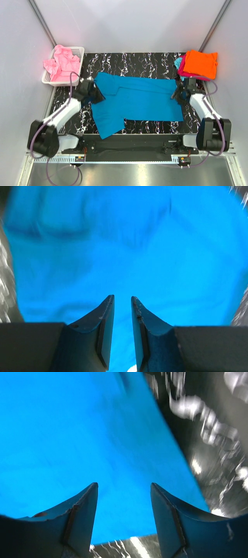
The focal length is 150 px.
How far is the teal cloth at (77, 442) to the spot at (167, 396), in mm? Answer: 130
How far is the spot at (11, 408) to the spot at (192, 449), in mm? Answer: 260
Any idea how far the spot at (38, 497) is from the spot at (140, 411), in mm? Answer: 246
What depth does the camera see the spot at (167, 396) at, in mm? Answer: 162
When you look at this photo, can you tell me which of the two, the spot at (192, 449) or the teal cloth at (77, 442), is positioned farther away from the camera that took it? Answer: teal cloth at (77, 442)
